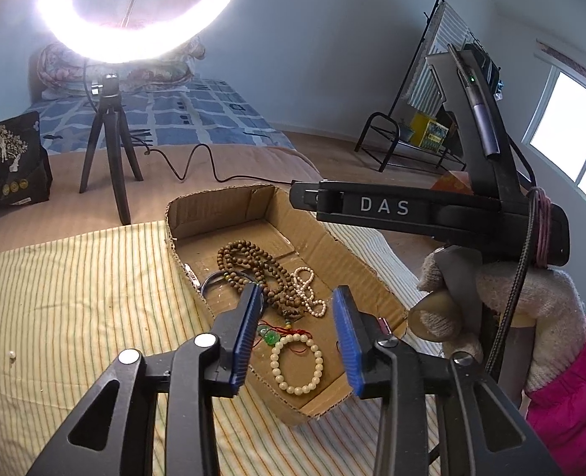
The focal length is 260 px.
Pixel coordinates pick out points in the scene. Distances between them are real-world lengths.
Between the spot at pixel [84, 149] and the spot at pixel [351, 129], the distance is 2062 millimeters.
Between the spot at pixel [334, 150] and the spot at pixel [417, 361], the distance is 1881 millimeters.
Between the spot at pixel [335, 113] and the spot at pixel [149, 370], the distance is 2130 millimeters.
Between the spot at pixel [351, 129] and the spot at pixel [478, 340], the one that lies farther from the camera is the spot at pixel [351, 129].
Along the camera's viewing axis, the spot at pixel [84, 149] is 406 millimeters out.
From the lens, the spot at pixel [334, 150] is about 1801 millimeters away.
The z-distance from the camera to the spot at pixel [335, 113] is 1885 millimeters.
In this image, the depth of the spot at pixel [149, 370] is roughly 63 millimeters.
